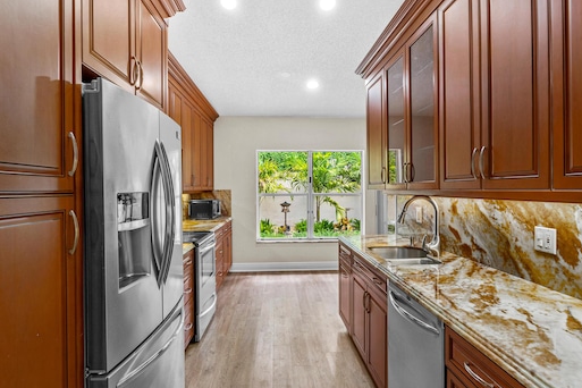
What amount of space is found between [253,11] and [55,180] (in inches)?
83.0

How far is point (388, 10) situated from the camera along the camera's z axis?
8.58 feet

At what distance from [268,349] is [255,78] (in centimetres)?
292

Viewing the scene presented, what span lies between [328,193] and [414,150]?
377cm

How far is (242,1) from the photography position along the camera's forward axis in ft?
8.26

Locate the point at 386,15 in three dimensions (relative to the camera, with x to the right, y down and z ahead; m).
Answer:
(0.77, -1.45, 2.67)

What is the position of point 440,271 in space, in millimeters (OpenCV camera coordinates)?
(839, 432, 1866)

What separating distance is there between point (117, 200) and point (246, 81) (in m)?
3.06

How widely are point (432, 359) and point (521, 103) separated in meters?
1.08

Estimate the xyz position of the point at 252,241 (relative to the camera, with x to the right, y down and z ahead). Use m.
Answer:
(-0.65, 0.80, 5.88)

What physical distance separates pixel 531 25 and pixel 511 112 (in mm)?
316

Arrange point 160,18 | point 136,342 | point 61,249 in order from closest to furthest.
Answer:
1. point 61,249
2. point 136,342
3. point 160,18

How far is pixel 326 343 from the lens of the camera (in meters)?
3.12

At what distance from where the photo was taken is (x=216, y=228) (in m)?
4.04

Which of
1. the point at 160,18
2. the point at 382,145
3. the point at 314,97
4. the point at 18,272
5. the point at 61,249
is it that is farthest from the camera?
the point at 314,97

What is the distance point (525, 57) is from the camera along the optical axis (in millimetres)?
1209

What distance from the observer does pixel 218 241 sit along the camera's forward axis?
176 inches

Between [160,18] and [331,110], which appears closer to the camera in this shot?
[160,18]

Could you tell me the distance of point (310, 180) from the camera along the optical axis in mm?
5962

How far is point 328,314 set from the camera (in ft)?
12.5

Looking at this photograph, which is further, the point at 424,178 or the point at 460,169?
the point at 424,178

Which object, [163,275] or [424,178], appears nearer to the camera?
[163,275]

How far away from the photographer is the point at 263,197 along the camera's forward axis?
19.6 feet
